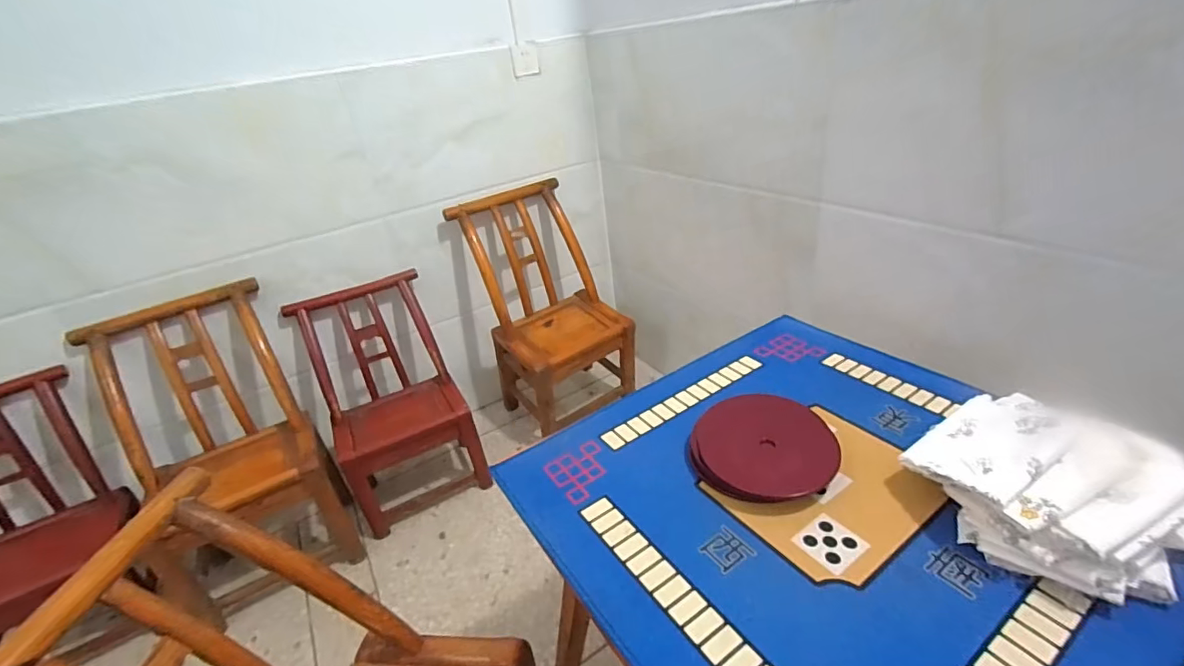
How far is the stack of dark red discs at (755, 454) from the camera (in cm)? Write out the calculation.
Edges: (688, 448), (840, 448)
Physical size: about 21.6 cm
Size in the image = 840 - 688 = 152 px
Focal length: about 520 px
Distance = focal length * physical size / size in the image = 520 * 21.6 / 152 = 73.9 cm
